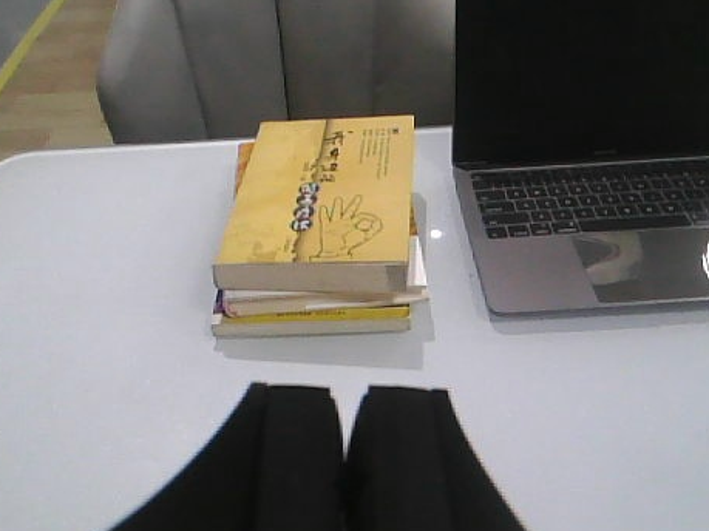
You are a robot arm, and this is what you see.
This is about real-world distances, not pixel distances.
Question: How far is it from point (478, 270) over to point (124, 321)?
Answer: 0.290 meters

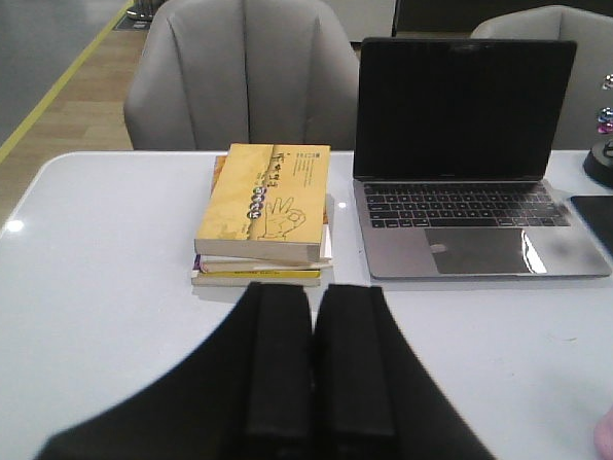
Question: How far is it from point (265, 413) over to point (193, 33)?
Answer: 1.025 meters

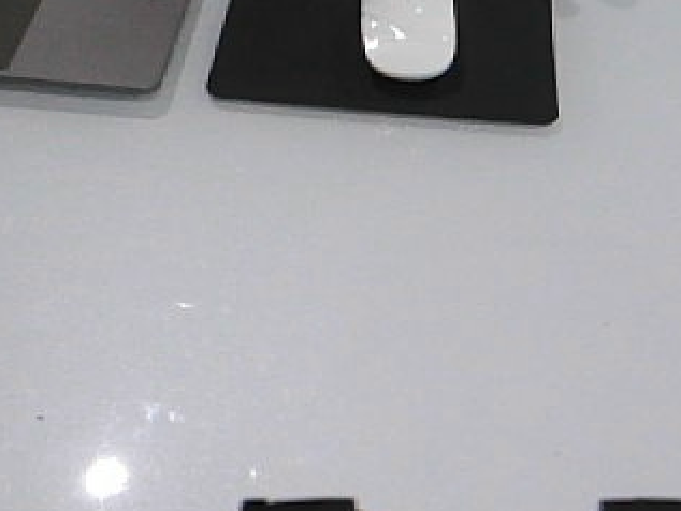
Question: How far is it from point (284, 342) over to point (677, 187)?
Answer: 0.245 meters

